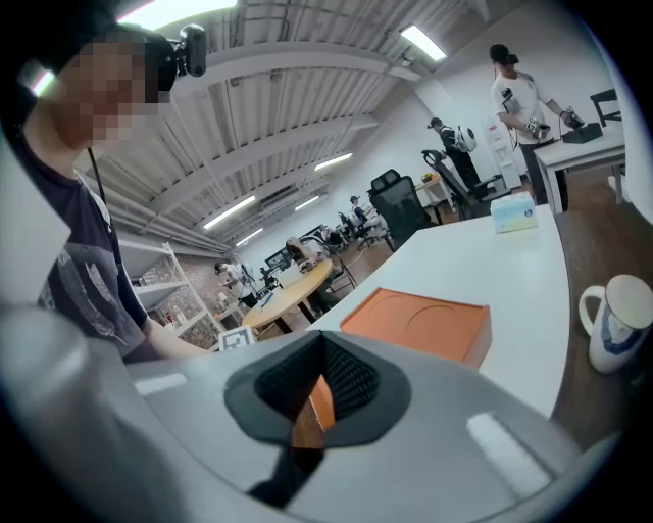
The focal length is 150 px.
Query: ok so the spot at pixel (298,176) and the box at (418,325), which one is further away from the camera in this shot
Tell me briefly.
Result: The spot at pixel (298,176), I'd say.
Query: ok so the spot at pixel (423,307) and the spot at pixel (255,259), which one is further away from the camera in this shot
Tell me briefly.
Result: The spot at pixel (255,259), I'd say.
Query: ok so the spot at pixel (354,189) and the spot at pixel (356,131), which one is further away from the camera in this shot
Tell me briefly.
Result: The spot at pixel (354,189), I'd say.
Query: how far away is the spot at pixel (298,176) from the box at (418,325)
Tell me briefly.
Result: The distance is about 4.27m.
Query: Quick one: depth of the spot at pixel (267,209)? Tell me briefly.
Result: About 4.09m from the camera.
